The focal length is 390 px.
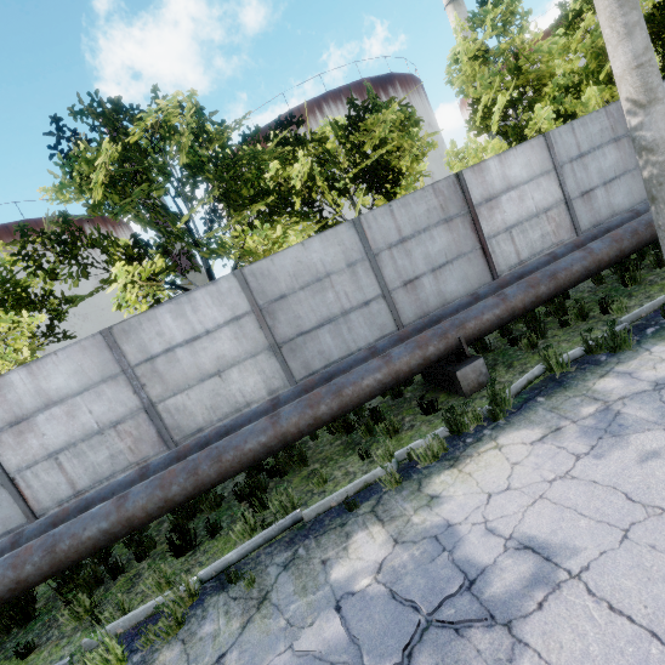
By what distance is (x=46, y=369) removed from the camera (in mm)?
7786

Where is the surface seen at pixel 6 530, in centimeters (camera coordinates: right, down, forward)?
(-644, 393, 780)

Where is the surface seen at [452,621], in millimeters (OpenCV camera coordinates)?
(964, 2328, 3094)

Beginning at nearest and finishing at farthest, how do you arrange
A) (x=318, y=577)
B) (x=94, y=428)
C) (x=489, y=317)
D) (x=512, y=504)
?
(x=512, y=504)
(x=318, y=577)
(x=489, y=317)
(x=94, y=428)

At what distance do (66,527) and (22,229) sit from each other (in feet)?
21.8

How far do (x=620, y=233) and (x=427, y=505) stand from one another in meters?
6.45

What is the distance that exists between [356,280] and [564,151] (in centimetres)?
684

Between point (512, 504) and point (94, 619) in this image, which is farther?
point (94, 619)

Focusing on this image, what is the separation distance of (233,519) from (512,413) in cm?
462

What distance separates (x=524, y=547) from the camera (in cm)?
346

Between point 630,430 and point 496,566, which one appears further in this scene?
point 630,430

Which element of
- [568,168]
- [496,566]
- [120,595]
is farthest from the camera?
[568,168]

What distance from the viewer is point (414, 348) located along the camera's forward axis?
6.36m

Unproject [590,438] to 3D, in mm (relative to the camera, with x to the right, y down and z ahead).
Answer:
(2945, 1213, 4368)

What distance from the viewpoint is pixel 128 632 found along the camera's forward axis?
481 centimetres

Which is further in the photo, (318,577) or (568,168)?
(568,168)

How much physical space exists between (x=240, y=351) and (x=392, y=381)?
12.6ft

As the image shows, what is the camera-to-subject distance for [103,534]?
5377 mm

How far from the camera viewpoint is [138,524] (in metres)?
5.52

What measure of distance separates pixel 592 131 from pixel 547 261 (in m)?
5.37

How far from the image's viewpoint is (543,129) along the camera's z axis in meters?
11.7

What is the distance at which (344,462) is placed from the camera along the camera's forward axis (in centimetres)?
638

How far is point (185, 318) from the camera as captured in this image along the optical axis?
8322mm
